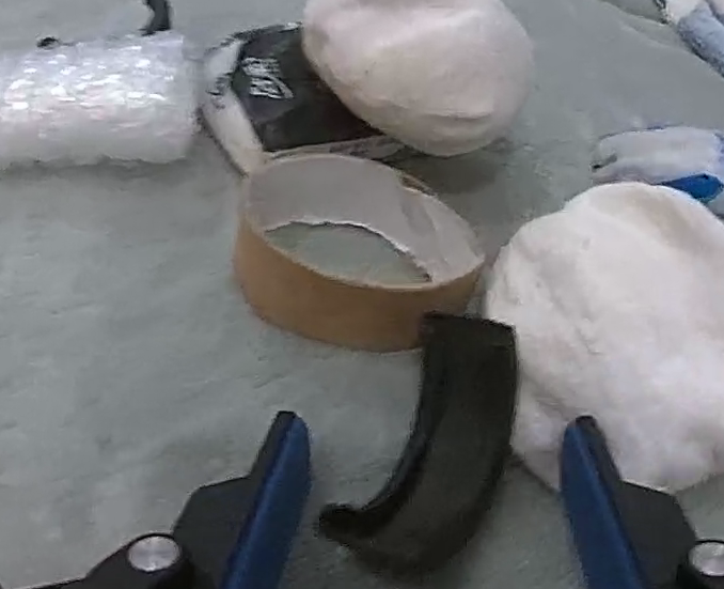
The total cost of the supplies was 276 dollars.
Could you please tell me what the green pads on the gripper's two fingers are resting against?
The pads on the gripper's fingers are actually blue rather than green, and they don't appear to be gripping anything.
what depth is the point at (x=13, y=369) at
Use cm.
The scene depth at the point at (x=13, y=369) is 12.9 cm.
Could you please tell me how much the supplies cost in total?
The supplies cost 276 dollars in total.
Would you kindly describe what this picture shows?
A gripper with two open fingers reaches toward a curved black object on a grey-green surface, with a brown ring, soft white items, a black and white packet and a shiny translucent roll around it.
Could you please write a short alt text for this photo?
Robot gripper over a curved black piece, a brown ring and assorted white items on a grey-green surface.
